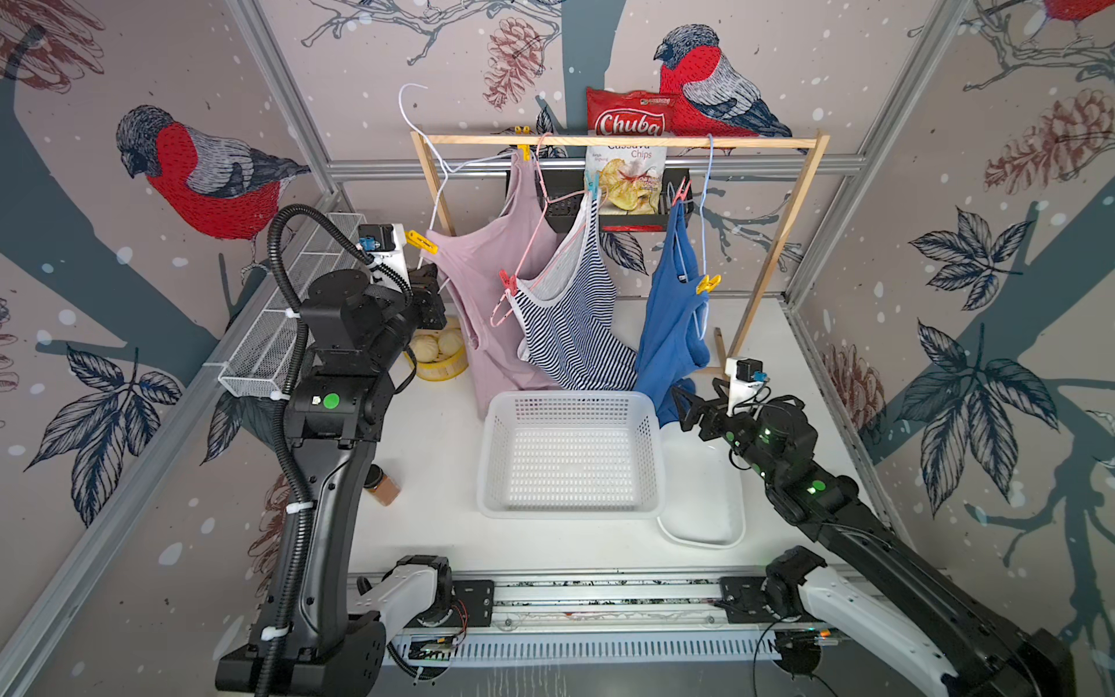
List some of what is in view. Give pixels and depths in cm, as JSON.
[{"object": "yellow clothespin on blue top", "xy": [708, 284], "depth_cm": 63.6}, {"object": "red clothespin on blue top", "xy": [682, 193], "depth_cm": 79.9}]
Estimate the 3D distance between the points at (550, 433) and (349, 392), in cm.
60.1
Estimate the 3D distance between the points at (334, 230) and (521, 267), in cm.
29.9
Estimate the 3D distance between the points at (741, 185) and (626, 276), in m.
0.382
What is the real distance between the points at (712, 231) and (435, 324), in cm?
86.2
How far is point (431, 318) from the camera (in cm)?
55.0
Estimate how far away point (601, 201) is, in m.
0.848
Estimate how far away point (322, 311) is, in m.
0.398
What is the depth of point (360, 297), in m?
0.418
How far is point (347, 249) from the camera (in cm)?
46.4
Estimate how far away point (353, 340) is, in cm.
42.4
